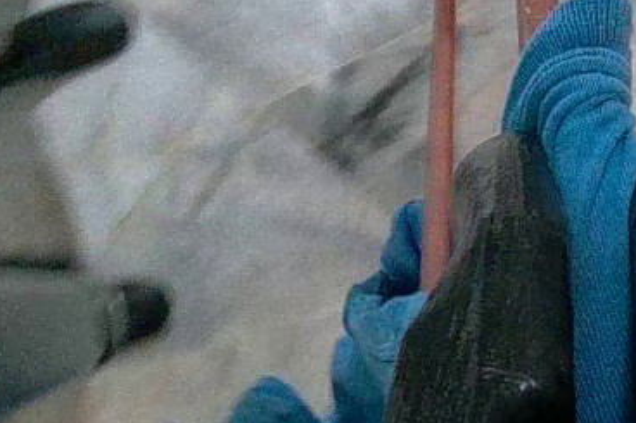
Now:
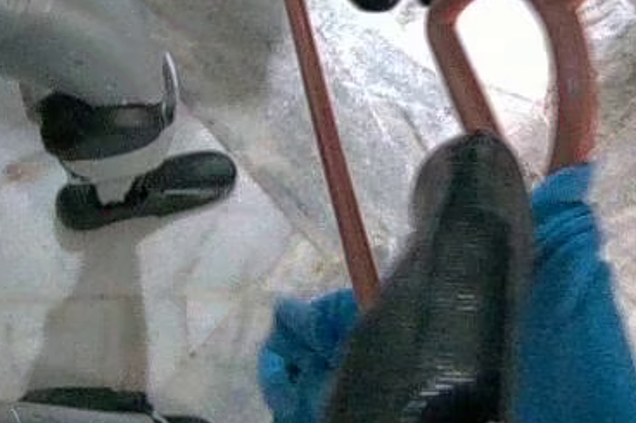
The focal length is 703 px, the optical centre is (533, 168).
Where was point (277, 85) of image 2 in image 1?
out of view
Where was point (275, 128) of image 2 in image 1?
out of view
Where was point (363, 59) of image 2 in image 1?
out of view
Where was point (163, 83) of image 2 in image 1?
out of view
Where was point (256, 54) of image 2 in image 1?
out of view
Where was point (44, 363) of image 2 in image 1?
out of view
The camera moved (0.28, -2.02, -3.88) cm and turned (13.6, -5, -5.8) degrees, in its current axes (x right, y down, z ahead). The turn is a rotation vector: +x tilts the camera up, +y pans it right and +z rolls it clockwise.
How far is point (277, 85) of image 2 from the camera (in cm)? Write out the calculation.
In image 1: out of view, so can't triangulate
Depth ≈ 92.0 cm
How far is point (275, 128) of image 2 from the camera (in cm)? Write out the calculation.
In image 1: out of view, so can't triangulate
Depth ≈ 90.1 cm
